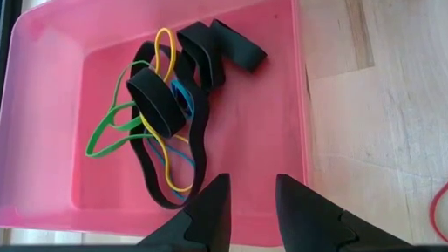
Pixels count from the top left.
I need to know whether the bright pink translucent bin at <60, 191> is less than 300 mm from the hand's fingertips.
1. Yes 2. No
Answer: 1.
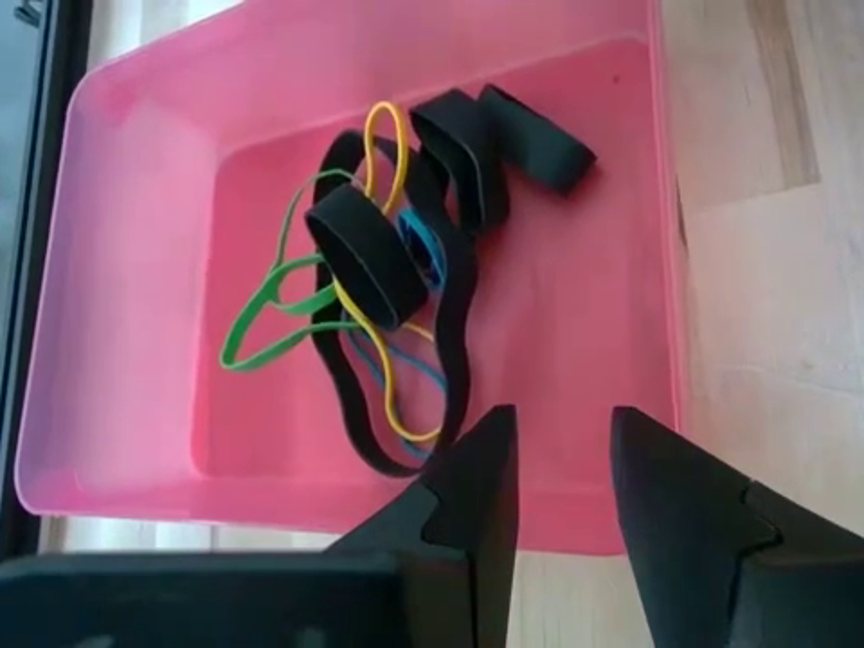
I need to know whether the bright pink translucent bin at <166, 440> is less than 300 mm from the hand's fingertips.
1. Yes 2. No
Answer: 1.
